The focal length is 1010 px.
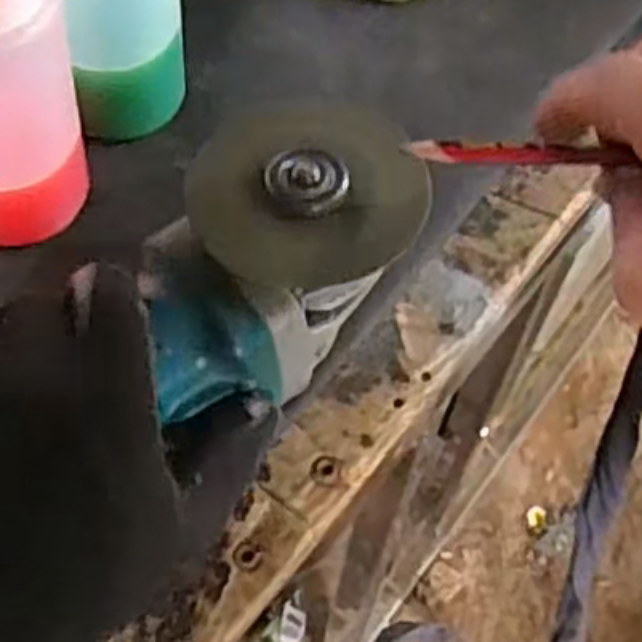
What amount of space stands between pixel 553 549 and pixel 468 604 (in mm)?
135

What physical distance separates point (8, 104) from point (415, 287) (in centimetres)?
19.6

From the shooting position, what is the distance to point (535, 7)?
1.801 ft

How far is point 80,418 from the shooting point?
31.8 centimetres

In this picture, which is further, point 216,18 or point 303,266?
point 216,18

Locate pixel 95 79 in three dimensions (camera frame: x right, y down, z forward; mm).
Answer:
(-99, -106, 435)

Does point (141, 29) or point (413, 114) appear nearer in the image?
point (141, 29)

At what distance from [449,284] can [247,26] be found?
0.616 ft

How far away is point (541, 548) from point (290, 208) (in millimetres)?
1012

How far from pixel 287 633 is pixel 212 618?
27.23 inches

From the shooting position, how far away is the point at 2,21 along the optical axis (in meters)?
0.359

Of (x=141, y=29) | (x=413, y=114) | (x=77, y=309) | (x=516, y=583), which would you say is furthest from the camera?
(x=516, y=583)

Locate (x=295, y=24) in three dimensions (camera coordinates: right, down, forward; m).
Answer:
(-0.014, -0.161, 0.541)

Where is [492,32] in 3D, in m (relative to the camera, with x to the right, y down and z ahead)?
(0.092, -0.155, 0.539)

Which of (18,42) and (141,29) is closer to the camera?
(18,42)

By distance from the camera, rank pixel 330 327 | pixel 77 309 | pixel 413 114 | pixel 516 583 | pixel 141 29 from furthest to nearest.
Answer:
pixel 516 583 > pixel 413 114 > pixel 141 29 > pixel 330 327 > pixel 77 309

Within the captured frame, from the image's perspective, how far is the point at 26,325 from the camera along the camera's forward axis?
13.30 inches

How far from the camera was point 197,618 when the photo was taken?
380 mm

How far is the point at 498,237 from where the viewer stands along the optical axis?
48.3cm

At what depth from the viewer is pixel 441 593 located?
1.232 meters

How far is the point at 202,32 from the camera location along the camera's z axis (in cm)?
53.3

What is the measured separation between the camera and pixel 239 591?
0.390 metres

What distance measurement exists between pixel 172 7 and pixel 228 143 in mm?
98
